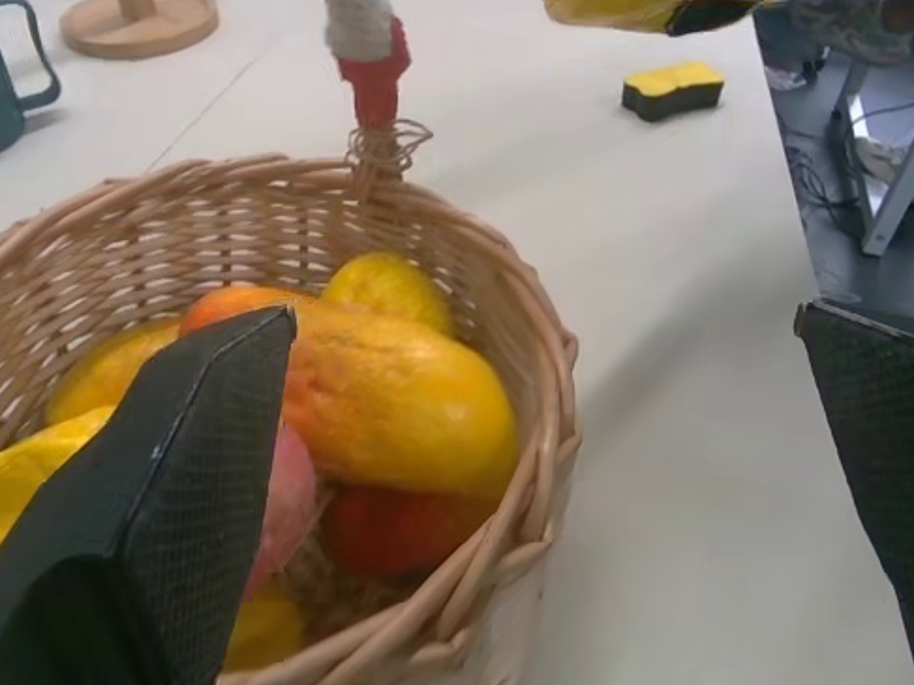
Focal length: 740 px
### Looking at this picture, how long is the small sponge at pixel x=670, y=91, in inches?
I'd put the small sponge at pixel x=670, y=91 at 3.0 in.

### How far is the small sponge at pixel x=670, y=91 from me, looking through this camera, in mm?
Approximately 527 mm.

